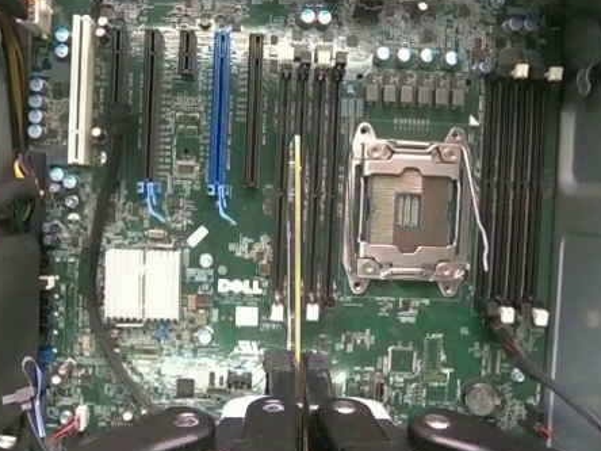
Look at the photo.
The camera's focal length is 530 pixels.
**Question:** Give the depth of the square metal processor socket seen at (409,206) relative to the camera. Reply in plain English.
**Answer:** 32.8cm.

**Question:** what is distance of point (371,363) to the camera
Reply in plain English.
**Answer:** Its depth is about 33.5cm.

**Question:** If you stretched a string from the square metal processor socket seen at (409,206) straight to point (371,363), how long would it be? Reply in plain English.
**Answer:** Roughly 9.9cm.

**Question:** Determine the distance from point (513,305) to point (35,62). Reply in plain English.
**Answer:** ~32.1cm

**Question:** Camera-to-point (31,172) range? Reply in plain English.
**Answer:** It's about 27.1cm away.

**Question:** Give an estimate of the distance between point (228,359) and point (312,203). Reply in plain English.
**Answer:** They're about 10.8cm apart.

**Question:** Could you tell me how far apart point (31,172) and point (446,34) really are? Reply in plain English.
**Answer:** My estimate is 25.3cm.

